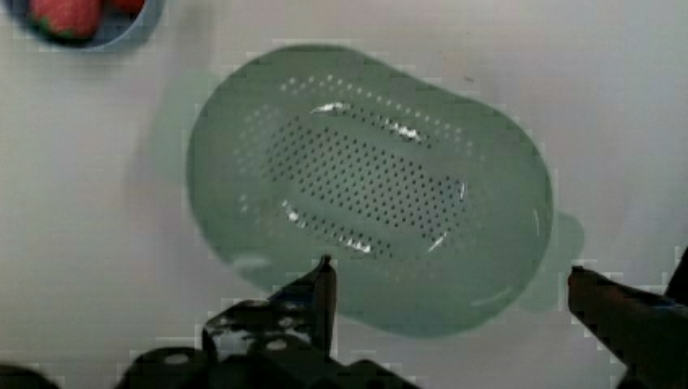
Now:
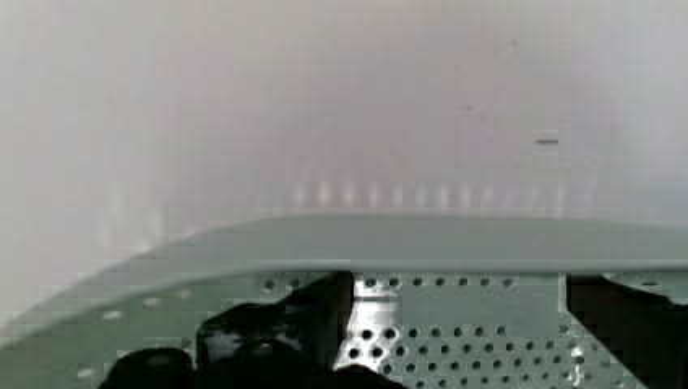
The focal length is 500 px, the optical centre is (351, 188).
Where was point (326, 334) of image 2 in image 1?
on the gripper
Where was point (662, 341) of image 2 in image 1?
on the gripper
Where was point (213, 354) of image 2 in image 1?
on the gripper
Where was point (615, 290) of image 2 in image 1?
on the gripper
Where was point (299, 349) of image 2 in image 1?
on the gripper
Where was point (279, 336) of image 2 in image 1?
on the gripper
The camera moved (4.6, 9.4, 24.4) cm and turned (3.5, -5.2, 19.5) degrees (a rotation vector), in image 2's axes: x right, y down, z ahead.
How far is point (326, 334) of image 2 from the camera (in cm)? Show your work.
Match in image 1: it moves with the camera, so can't triangulate
Depth ~ 12.3 cm
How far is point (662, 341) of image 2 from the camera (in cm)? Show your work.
Match in image 1: it moves with the camera, so can't triangulate
Depth ~ 12.1 cm
